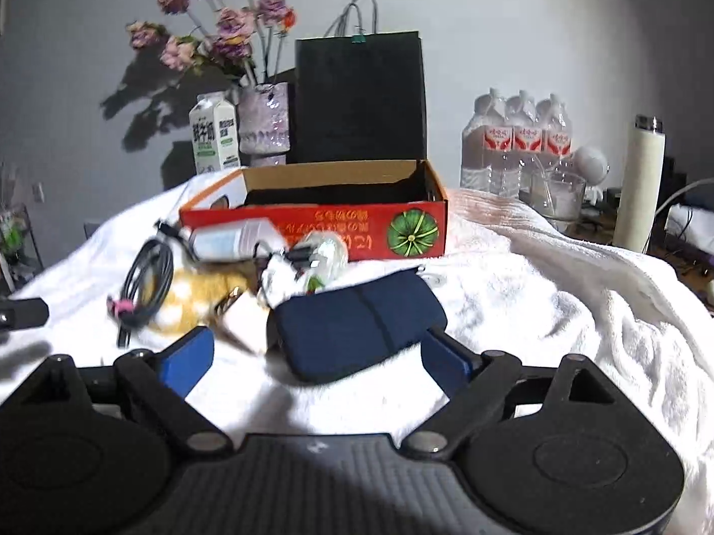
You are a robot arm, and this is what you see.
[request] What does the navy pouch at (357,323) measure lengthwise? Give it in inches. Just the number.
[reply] 5.5
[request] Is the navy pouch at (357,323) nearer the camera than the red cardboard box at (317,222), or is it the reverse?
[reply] navy pouch
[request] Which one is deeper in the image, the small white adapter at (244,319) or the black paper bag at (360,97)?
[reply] black paper bag
